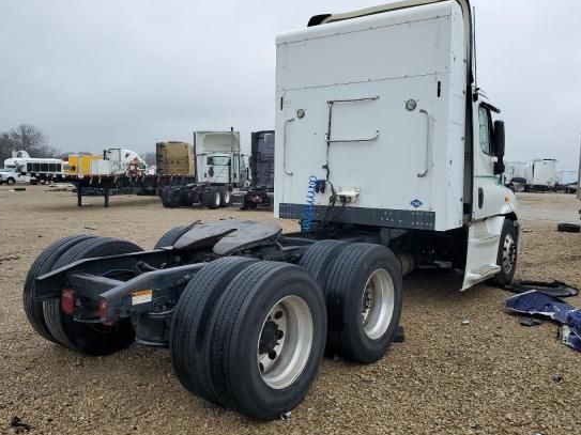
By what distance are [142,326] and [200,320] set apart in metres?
0.59

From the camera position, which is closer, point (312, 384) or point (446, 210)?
point (312, 384)

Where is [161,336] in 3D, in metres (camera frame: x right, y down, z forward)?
(-0.87, 0.79, 3.38)

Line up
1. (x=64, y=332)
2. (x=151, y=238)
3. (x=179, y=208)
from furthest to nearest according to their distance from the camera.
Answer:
(x=179, y=208)
(x=151, y=238)
(x=64, y=332)

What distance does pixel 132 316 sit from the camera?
329 centimetres

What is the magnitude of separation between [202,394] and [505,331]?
3.39 metres

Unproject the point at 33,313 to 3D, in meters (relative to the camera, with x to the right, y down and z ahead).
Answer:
(-2.01, 0.75, 3.96)

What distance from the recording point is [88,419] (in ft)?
10.7

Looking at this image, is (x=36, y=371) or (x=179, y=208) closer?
(x=36, y=371)

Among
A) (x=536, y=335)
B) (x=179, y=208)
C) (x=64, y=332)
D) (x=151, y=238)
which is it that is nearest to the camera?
(x=64, y=332)

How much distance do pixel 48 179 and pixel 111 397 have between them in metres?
19.1

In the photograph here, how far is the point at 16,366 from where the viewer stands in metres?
4.06

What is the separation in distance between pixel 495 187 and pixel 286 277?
4490mm

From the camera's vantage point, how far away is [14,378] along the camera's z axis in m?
3.83

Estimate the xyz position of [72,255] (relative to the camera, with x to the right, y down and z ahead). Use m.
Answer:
(-1.76, 0.31, 4.07)

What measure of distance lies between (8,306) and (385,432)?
184 inches

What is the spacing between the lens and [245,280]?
10.3 ft

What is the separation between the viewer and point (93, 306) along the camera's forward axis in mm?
3574

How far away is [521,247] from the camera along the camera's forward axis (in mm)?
11041

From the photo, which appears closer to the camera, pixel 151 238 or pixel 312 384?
pixel 312 384

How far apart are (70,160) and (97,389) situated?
1766 cm

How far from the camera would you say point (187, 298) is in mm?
3089

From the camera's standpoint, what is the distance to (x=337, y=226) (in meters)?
6.08
